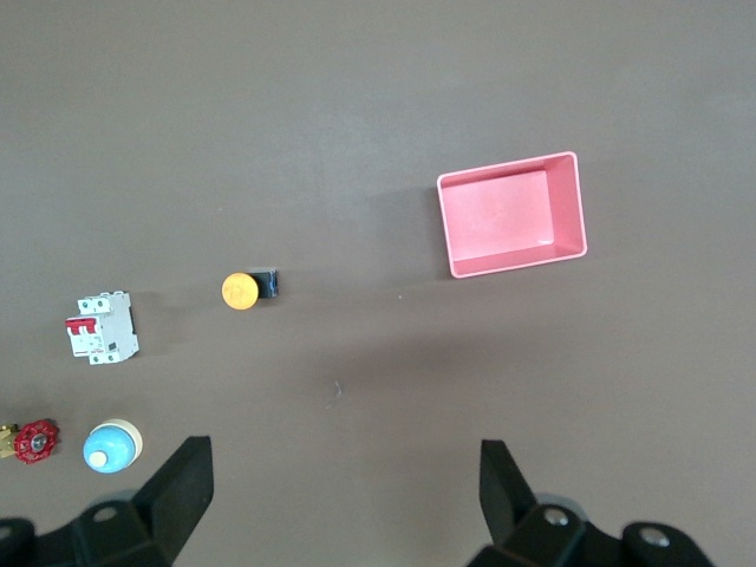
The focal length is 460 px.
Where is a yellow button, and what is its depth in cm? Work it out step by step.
Position in the image: (240, 286)
Opposite edges: (222, 291), (258, 291)
Size in pixels = 258 - 222 = 36 px
Actual size ≈ 3.8 cm
Depth = focal length * actual size / size in pixels = 460 * 3.8 / 36 = 48.6 cm
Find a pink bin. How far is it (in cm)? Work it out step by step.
Position in the image: (513, 213)
Opposite edges: (444, 227), (580, 203)
Size in pixels = sqrt((580 - 444)^2 + (227 - 203)^2) = 138 px
Actual size ≈ 14.9 cm
Depth = focal length * actual size / size in pixels = 460 * 14.9 / 138 = 49.7 cm
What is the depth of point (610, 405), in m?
0.575
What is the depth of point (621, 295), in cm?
55.3
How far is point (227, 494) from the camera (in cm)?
59.7
